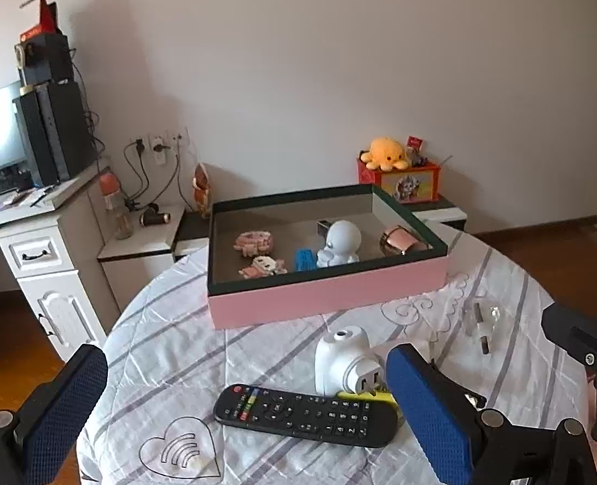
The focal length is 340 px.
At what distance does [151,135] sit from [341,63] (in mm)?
859

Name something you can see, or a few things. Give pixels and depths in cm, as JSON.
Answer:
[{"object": "remote", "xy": [304, 415], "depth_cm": 24.1}]

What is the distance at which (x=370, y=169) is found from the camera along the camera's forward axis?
133.0cm

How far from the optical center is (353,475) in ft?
0.657

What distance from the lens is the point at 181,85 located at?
1.207 meters

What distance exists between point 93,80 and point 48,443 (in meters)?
1.504

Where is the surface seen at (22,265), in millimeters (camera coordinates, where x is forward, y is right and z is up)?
(864, -928, -77)

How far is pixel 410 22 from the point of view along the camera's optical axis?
1.236m

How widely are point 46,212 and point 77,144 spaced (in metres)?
0.358

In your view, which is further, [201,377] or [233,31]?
[233,31]

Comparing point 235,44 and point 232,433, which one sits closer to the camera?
point 232,433

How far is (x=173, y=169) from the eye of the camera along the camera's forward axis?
4.421 ft

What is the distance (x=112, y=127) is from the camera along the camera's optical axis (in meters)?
1.219

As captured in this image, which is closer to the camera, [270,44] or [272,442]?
[272,442]

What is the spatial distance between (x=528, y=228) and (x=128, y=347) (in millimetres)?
2333

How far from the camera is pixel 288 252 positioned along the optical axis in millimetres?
480

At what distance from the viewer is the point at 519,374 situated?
10.19 inches

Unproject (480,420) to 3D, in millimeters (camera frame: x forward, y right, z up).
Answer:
(68, 48, -44)
